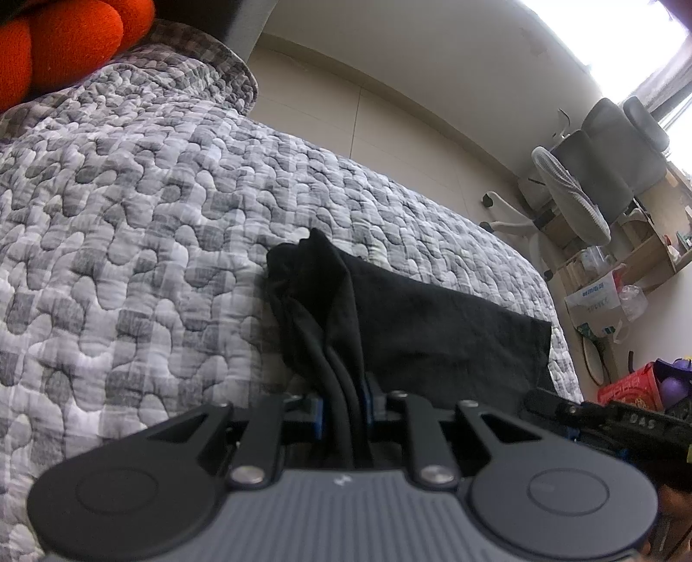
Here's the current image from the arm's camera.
Estimate the camera's range to the spot at pixel x=546, y=324. Reply in plain English. I'd estimate 25.3 centimetres.
Looking at this photo, what's the depth of the spot at pixel x=448, y=97? Reply in plain English. I'd estimate 161.3 centimetres.
Identify the one closer to the camera: the spot at pixel x=380, y=114 or the spot at pixel x=450, y=254. Reply in plain English. That's the spot at pixel x=450, y=254.
How far does the camera sit from the spot at pixel x=226, y=522? Reply in plain English. Maybe 4.5 centimetres.
What's the distance to the spot at pixel x=295, y=57 from the camera position? Reply in plain English. Depth: 146.5 centimetres.
Along the viewing direction, how far away is the spot at pixel x=114, y=306? Reply in plain English. The depth is 13.0 centimetres.
Report the point-to-point distance between the spot at pixel x=448, y=97 and the spot at pixel x=226, y=522. Reply in plain English. ~215.0 centimetres
